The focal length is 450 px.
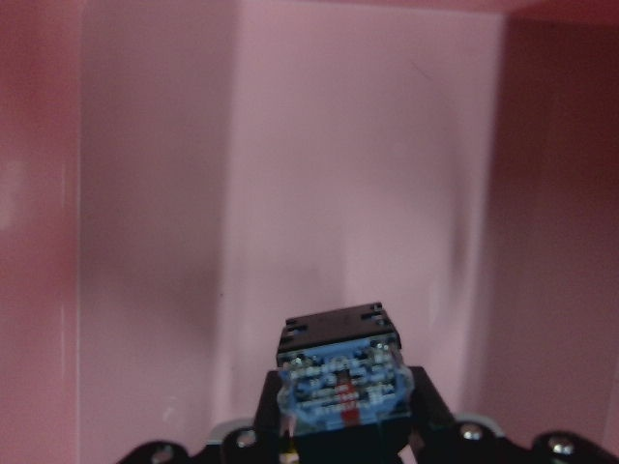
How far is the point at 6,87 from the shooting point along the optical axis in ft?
0.554

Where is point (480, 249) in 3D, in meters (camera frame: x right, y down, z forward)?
(0.081, 0.008, 0.214)

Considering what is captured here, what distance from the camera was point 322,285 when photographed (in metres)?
0.216

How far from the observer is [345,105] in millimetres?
206

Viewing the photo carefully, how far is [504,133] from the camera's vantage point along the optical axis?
0.665 ft

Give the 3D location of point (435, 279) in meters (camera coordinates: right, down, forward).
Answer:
(0.060, 0.022, 0.215)

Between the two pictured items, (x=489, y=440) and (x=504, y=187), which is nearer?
(x=489, y=440)

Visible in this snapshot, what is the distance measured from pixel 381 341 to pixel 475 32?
15.0 cm

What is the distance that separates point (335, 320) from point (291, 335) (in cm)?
1.6

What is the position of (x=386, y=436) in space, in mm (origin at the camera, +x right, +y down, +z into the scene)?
(20, 53, 117)

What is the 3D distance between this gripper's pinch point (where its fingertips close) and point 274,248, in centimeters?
7.9

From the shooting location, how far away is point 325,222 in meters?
0.212

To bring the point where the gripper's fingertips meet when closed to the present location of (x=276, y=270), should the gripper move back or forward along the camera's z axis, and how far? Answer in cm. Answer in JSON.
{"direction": "forward", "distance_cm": 5.5}

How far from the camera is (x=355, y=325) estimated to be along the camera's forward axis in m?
0.141

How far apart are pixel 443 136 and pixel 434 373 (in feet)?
0.379

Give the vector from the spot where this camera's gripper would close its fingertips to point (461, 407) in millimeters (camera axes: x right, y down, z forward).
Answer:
(64, 30, 65)

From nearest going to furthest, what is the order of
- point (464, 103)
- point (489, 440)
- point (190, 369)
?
point (489, 440), point (464, 103), point (190, 369)

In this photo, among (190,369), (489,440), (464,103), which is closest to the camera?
(489,440)

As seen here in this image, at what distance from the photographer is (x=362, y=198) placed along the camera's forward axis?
0.211 m

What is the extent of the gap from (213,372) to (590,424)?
0.629 feet

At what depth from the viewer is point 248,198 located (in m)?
0.211

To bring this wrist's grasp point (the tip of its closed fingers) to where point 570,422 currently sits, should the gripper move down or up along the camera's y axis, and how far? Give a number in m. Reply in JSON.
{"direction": "down", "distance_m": 0.038}

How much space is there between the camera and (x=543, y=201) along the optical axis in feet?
0.682

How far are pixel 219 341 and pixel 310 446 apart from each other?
116mm

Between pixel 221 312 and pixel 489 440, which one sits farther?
pixel 221 312

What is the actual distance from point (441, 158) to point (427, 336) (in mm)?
87

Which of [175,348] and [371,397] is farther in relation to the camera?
[175,348]
